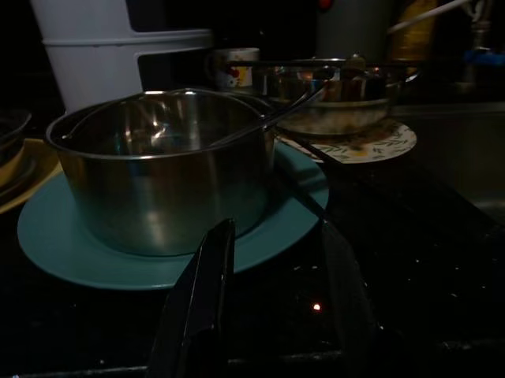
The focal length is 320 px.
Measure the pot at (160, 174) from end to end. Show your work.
Actual size ≈ 12.4 cm
Edge pixels: (74, 197), (273, 145)
Size in the image = √((273 − 74)² + (197 − 145)²) = 206 px
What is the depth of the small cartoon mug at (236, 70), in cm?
50.9
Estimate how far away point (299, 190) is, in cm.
23.1
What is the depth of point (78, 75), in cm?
41.3
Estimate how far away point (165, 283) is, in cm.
15.7
